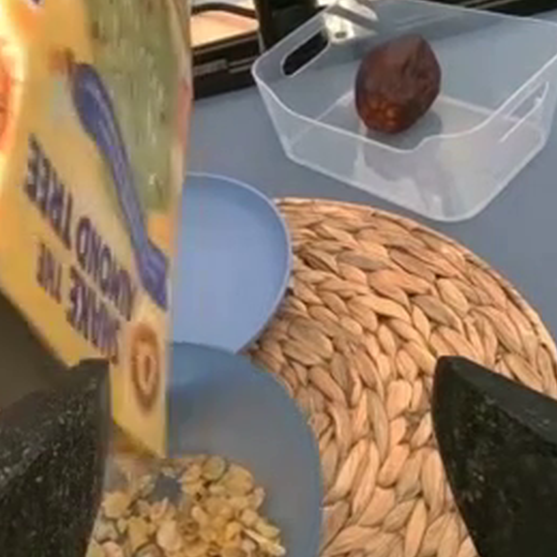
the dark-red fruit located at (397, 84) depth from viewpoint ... 20.1 inches
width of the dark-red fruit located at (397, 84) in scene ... 2.7 inches
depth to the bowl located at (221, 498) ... 13.7 inches
